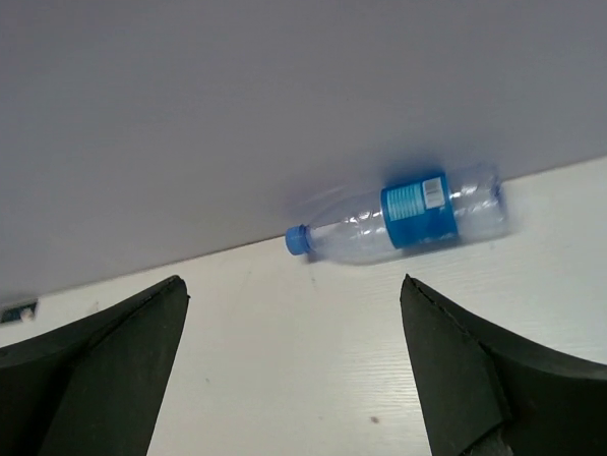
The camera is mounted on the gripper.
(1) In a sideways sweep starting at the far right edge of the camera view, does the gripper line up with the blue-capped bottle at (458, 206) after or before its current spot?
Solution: before
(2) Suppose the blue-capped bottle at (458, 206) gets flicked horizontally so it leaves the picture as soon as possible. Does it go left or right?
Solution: right
